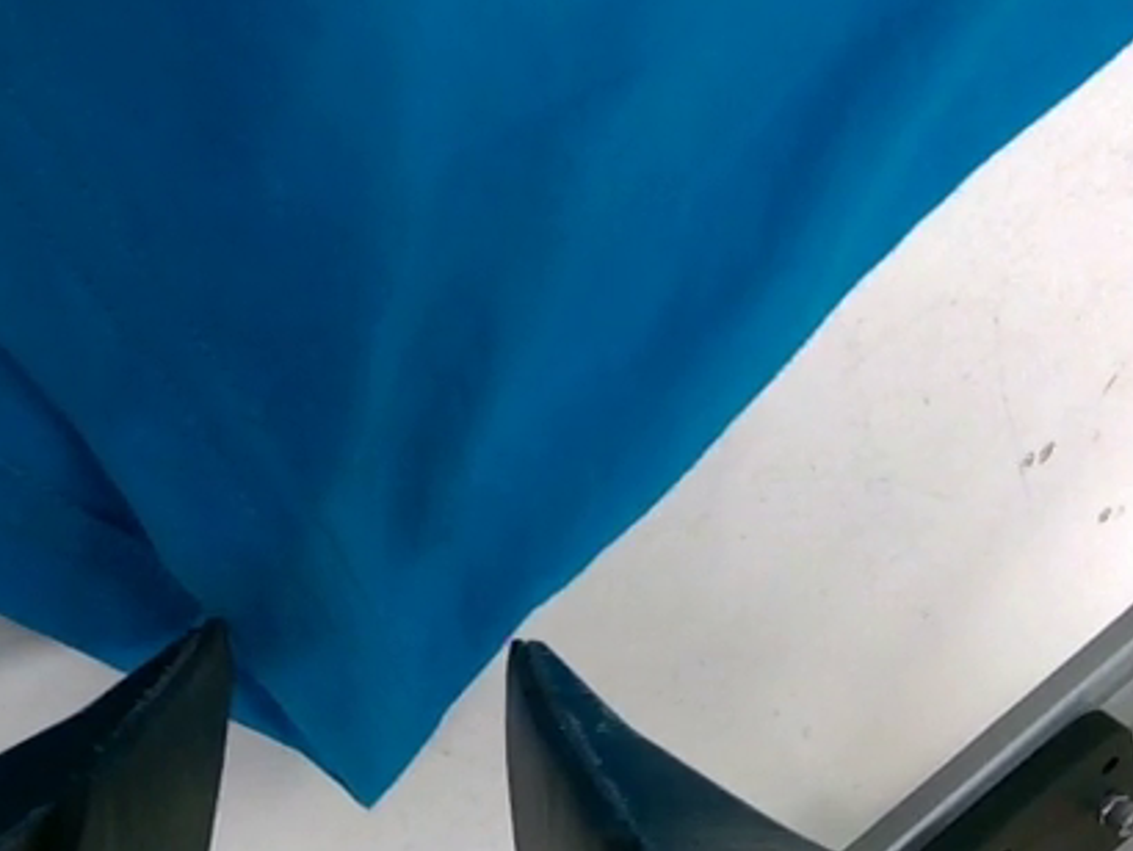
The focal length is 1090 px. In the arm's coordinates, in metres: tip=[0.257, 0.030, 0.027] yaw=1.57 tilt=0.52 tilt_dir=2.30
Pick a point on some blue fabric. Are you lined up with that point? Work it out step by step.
Blue fabric: pixel (277, 250)
Going straight down, the gripper lands at: (317, 579)
Error right in the image ≈ -0.003 m
Error up in the image ≈ 0.051 m
Image right, in the arm's axes = (cos(yaw), sin(yaw)) = (cos(1.57), sin(1.57)) = (0.001, 1.000)
Image up, in the arm's axes = (-sin(yaw), cos(yaw)) = (-1.000, 0.001)
Move = error right × image right + error up × image up = -0.003 × (0.001, 1.000) + 0.051 × (-1.000, 0.001) = (-0.051, -0.003) m
Goal = tip + move = (0.257, 0.030) + (-0.051, -0.003) = (0.206, 0.027) m
Length of the move = √((-0.051)² + (-0.003)²) = 0.051 m
Lined up (within 0.02 m)? 0.051 ≥ 0.02, so no
